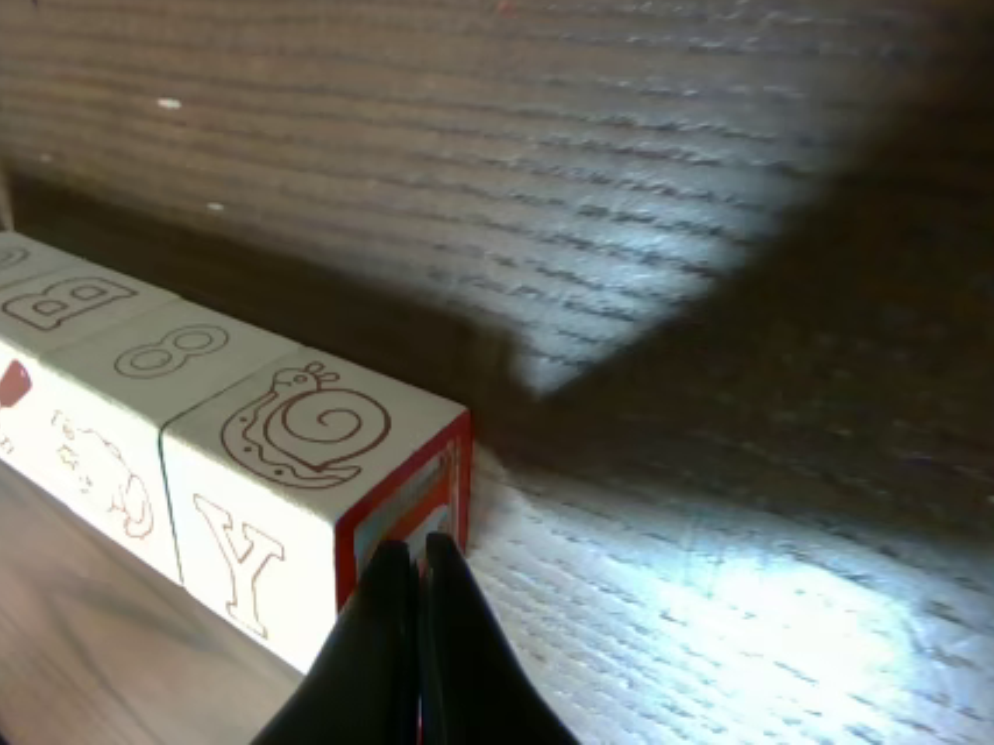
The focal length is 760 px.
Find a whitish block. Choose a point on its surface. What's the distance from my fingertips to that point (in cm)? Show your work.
Where the fingertips would meet: at (401, 600), depth ≈ 9.5 cm
Whitish block: at (320, 462), depth ≈ 9.2 cm
Forward = object depth − fingertip depth = 9.2 − 9.5 = -0.3 cm
Right of the fingertips ≈ -1.0 cm
Down from the fingertips ≈ -1.8 cm
Total distance = √(forward² + right² + down²) = √((-0.3)² + (-1.0)² + (-1.8)²) = 2.1 cm
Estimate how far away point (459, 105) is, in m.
0.09
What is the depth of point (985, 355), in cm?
6.5
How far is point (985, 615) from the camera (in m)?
0.07
